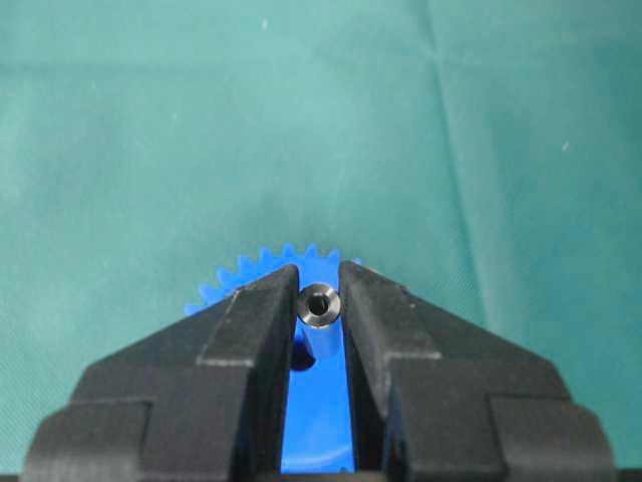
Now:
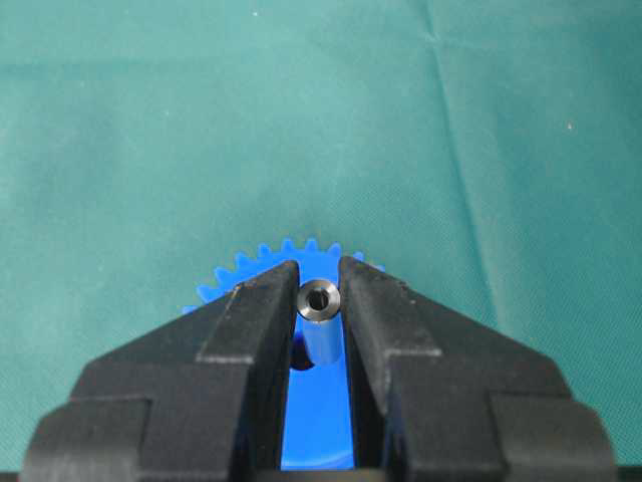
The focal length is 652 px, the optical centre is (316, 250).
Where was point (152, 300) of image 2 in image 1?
[155, 298]
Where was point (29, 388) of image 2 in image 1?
[31, 379]
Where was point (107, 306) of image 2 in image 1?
[111, 302]
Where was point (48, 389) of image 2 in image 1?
[50, 380]
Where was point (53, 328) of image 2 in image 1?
[57, 322]
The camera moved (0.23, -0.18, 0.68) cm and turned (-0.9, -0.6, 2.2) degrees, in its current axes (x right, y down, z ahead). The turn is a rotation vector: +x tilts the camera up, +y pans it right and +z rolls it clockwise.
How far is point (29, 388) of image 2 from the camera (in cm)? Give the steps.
Match in image 1: (31, 379)
Lens distortion: small
Without the rotation = (31, 379) rotated by (0.9, 0.6, -2.2) degrees = (45, 378)
Disparity in x = 45 - 29 = 16 px
Pixels from centre = 45 - 316 = -271 px
Depth = (focal length · move right - pixels from centre · move ahead) / disparity = (652 · 0.23 - (-271) · 0.68) / 16 = (149.96 - (-184.28)) / 16 = 334.24 / 16 = 20.9 cm
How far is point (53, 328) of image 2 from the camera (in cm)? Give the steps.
Match in image 1: (57, 322)
Lens distortion: small
Without the rotation = (57, 322) rotated by (0.9, 0.6, -2.2) degrees = (68, 321)
Disparity in x = 68 - 53 = 15 px
Pixels from centre = 68 - 316 = -248 px
Depth = (focal length · move right - pixels from centre · move ahead) / disparity = (652 · 0.23 - (-248) · 0.68) / 15 = (149.96 - (-168.64)) / 15 = 318.6 / 15 = 21.2 cm
